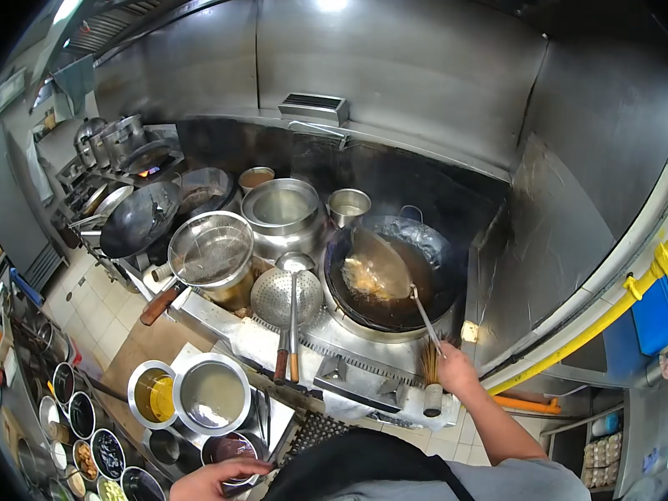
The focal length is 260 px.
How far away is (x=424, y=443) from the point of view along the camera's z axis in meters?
1.044

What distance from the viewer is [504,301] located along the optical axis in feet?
2.030

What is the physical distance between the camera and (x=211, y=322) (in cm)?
72.3

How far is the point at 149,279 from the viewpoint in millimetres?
786

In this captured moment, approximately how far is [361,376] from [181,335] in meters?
1.312

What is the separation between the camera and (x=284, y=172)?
3.673 feet

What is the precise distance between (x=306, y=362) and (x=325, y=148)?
795 mm

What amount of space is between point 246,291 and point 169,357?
101.4 centimetres

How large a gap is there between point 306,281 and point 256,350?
0.289m

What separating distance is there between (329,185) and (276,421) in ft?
3.175

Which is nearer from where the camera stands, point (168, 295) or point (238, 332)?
point (168, 295)

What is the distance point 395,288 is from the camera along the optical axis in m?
0.736

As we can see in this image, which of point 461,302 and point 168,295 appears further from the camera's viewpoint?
point 461,302

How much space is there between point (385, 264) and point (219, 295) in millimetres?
523

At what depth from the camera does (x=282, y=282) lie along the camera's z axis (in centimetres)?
88.3

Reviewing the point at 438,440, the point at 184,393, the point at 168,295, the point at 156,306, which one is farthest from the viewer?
the point at 438,440

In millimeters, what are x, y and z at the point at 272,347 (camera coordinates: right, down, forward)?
(-181, 277, 688)

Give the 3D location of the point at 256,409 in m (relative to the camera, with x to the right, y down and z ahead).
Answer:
(-0.290, 0.572, 0.769)

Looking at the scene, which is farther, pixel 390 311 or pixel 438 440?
pixel 438 440

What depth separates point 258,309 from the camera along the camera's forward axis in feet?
2.600

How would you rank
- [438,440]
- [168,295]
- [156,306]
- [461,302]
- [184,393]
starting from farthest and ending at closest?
1. [438,440]
2. [461,302]
3. [184,393]
4. [168,295]
5. [156,306]

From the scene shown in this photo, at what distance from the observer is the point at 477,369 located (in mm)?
624

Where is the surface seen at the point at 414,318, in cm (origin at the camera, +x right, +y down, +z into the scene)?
(24.1, 20.3, 72.8)
